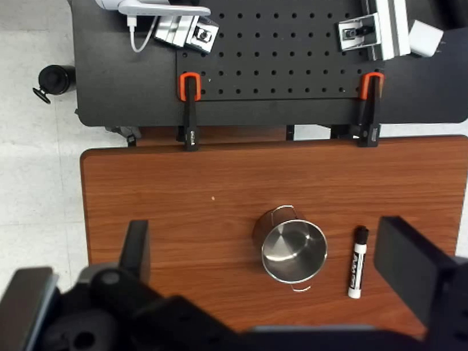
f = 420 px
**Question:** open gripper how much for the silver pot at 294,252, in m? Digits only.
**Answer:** 0.116

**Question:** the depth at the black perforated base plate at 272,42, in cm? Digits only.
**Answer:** 60.1

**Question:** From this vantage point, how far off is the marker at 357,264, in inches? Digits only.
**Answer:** 27.3

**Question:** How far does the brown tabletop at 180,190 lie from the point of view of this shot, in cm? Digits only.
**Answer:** 64.1

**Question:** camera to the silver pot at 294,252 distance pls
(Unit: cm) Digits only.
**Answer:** 66.7

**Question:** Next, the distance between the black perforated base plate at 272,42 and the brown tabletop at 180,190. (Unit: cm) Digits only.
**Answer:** 25.5

